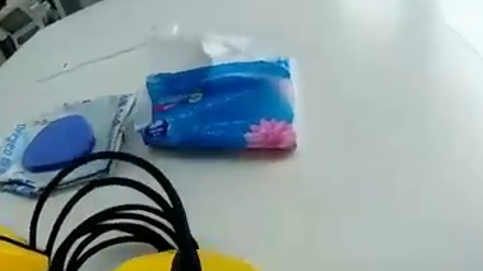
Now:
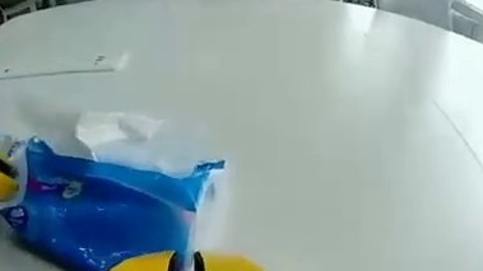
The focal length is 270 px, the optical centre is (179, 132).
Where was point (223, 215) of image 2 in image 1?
[297, 102]
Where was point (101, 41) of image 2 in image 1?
[141, 24]
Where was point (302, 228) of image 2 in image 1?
[351, 99]
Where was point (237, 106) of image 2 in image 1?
[278, 40]
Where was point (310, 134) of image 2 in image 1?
[336, 46]
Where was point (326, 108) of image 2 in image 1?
[343, 29]
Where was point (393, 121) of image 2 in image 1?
[396, 29]
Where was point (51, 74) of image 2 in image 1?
[111, 57]
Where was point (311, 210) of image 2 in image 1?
[353, 88]
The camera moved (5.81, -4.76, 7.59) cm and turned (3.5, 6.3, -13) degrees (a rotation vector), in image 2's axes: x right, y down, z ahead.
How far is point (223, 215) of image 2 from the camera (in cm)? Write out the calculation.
In image 1: (297, 102)
Lens distortion: too large to triangulate
Depth ≈ 17.4 cm
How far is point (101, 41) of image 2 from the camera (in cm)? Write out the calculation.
In image 1: (141, 24)
Lens distortion: too large to triangulate
Depth ≈ 48.0 cm
